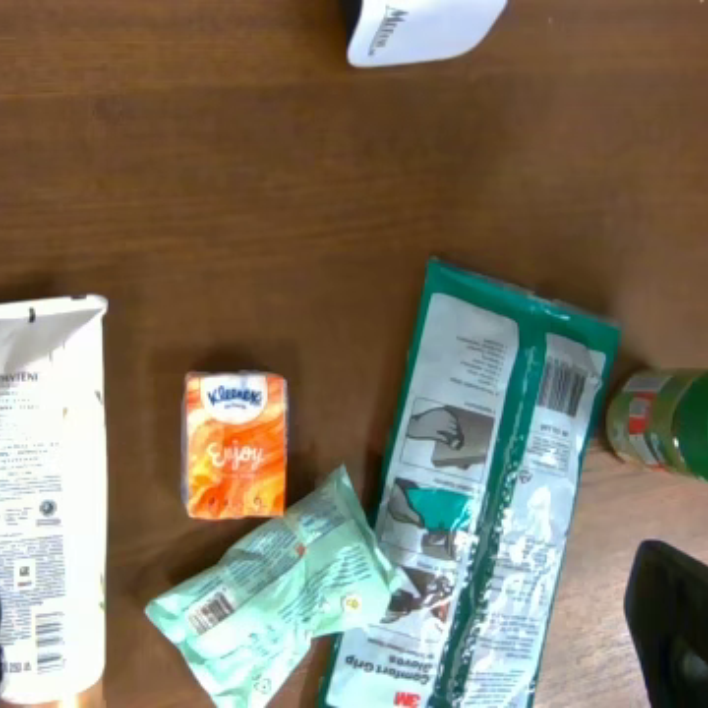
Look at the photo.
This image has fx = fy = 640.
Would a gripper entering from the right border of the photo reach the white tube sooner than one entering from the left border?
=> No
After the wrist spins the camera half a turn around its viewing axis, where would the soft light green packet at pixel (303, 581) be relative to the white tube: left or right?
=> Left
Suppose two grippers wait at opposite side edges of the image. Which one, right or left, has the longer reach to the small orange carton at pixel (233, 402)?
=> Right
